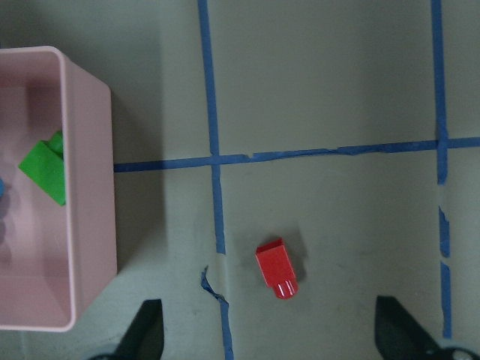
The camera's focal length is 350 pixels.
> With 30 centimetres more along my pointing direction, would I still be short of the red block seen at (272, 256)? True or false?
False
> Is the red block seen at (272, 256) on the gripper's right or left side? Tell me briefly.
Looks like right.
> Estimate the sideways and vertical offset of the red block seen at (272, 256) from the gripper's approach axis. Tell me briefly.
Go 1.9 centimetres to the right and 4.1 centimetres down.
